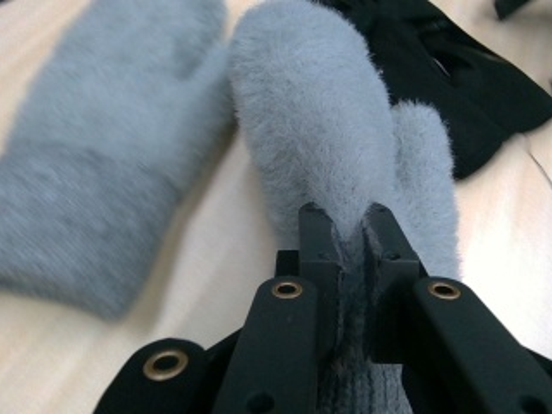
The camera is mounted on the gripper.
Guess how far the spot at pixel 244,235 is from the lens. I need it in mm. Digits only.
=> 187
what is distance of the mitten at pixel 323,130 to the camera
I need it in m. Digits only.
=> 0.121
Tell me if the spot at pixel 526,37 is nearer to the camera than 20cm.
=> no
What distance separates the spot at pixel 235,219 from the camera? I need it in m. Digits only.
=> 0.191
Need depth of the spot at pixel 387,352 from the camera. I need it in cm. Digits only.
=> 8.0
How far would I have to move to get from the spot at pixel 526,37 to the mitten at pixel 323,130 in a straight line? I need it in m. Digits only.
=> 0.250
